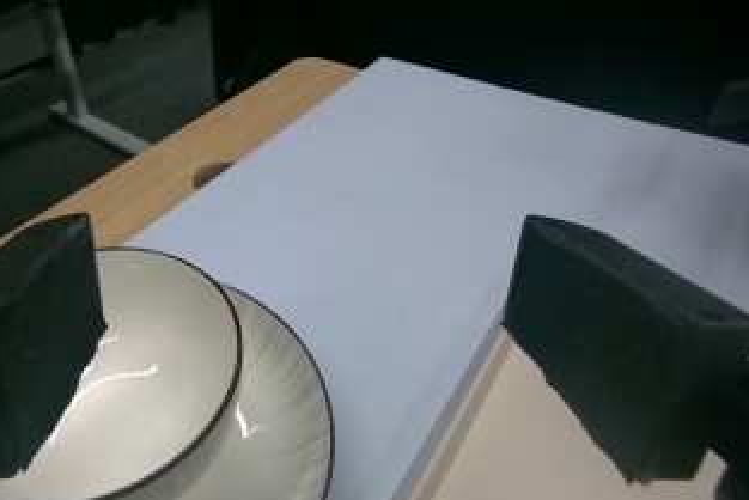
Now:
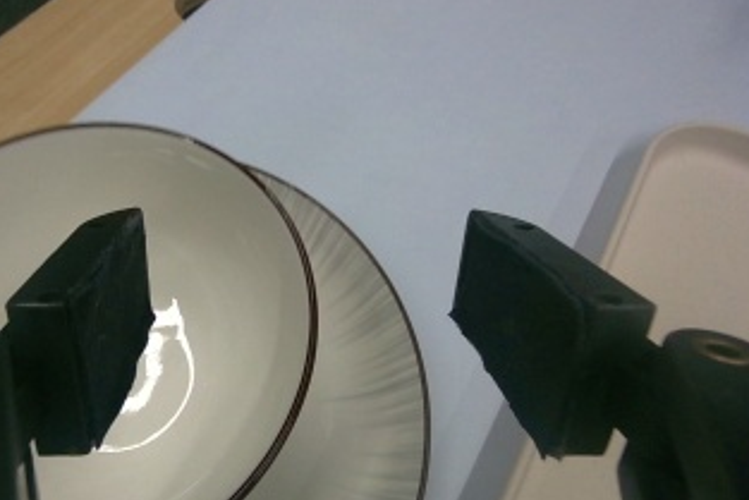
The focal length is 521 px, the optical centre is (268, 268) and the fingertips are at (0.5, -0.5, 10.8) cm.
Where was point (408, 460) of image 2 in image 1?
[317, 487]
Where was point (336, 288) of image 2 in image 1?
[281, 371]
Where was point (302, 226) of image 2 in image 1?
[259, 326]
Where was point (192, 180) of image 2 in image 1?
[167, 278]
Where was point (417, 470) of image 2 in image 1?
[320, 492]
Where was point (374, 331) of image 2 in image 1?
[304, 401]
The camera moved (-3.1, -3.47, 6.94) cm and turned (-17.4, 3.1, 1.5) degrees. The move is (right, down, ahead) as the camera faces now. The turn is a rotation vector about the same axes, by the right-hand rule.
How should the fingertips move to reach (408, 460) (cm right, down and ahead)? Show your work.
Same point in image 1: (317, 487)
Lens distortion: small
Without the rotation = (317, 487) rotated by (17.4, -3.1, -1.5) degrees = (289, 316)
Shift in y = 316 - 460 = -144 px
Pixels from centre = 316 - 268 = 48 px
Depth = (focal length × move down - pixels from centre × move ahead) / shift = (521 × (-3.47) - 48 × 6.94) / (-144) = (-1807.87 - 333.12) / (-144) = -2140.99 / (-144) = 14.9 cm
Right of the camera = (x - centre x) × depth / focal length = (408 - 268) × 14.9 / 521 = 4.0 cm
Down from the camera = (y - centre y) × depth / focal length = (460 - 268) × 14.9 / 521 = 5.5 cm
From the fingertips = (right, down, depth) - fingertips = (4.0, 5.5, 14.9) - (0.5, -0.5, 10.8) = (3.5, 6.0, 4.1) cm
Would closing now pinch that exact spot? no
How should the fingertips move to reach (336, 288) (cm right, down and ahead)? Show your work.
Same point in image 1: (281, 371)
Lens distortion: small
Without the rotation = (281, 371) rotated by (17.4, -3.1, -1.5) degrees = (253, 211)
Shift in x = 253 - 336 = -83 px
Pixels from centre = 253 - 268 = -15 px
Depth = (focal length × move right - pixels from centre × move ahead) / shift = (521 × (-3.1) - (-15) × 6.94) / (-83) = (-1615.1 - (-104.1)) / (-83) = -1511 / (-83) = 18.2 cm
Right of the camera = (x - centre x) × depth / focal length = (336 - 268) × 18.2 / 521 = 2.4 cm
Down from the camera = (y - centre y) × depth / focal length = (288 - 268) × 18.2 / 521 = 0.7 cm
From the fingertips = (right, down, depth) - fingertips = (2.4, 0.7, 18.2) - (0.5, -0.5, 10.8) = (1.9, 1.2, 7.4) cm
Would closing now pinch that exact spot? no
